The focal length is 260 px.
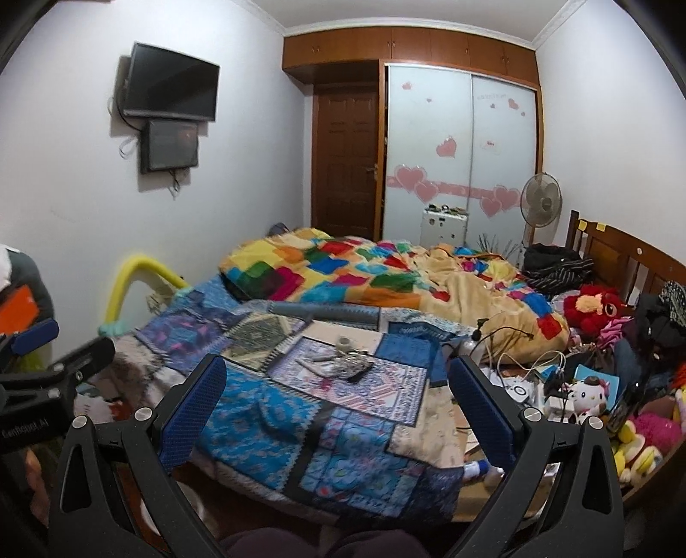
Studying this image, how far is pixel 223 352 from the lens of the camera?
595mm

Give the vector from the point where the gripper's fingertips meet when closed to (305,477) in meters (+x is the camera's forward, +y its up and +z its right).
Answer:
(0.251, -0.309, -0.055)

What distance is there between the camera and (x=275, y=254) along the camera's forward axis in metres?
1.06

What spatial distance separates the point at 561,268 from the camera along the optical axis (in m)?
0.98

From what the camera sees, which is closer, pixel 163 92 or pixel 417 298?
pixel 417 298

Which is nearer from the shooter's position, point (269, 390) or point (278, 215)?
point (269, 390)

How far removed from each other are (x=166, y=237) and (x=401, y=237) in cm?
188.9

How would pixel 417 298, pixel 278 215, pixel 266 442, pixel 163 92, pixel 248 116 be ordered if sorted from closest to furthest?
pixel 266 442 → pixel 417 298 → pixel 163 92 → pixel 248 116 → pixel 278 215

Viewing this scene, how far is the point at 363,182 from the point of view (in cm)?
283.0

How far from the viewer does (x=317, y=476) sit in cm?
37.9

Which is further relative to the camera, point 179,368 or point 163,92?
point 163,92

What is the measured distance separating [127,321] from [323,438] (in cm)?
125.4

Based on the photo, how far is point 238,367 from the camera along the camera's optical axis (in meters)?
0.55

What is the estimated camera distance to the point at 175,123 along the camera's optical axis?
3.446ft

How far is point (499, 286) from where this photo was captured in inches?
40.85

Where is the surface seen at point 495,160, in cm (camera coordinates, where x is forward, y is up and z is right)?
(182.8, 108.3, 141.1)

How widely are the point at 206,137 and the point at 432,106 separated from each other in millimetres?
1826

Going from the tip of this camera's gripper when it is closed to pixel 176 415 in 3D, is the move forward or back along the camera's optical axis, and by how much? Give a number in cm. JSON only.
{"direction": "back", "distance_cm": 5.3}

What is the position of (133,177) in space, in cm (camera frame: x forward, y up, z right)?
(97.5, 54.0, -102.5)

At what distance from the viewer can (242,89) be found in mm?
1570

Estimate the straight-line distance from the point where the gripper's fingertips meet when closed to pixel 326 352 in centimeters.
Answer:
49.8

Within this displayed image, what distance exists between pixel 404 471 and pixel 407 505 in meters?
0.07

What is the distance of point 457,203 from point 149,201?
7.530 feet

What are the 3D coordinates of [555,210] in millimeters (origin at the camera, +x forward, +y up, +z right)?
(1382, 537, 1619)

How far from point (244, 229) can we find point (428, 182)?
1618 mm

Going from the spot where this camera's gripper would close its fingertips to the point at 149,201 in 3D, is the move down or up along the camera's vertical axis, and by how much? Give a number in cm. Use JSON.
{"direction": "up", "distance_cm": 48.4}

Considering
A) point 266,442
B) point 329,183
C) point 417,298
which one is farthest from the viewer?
point 329,183
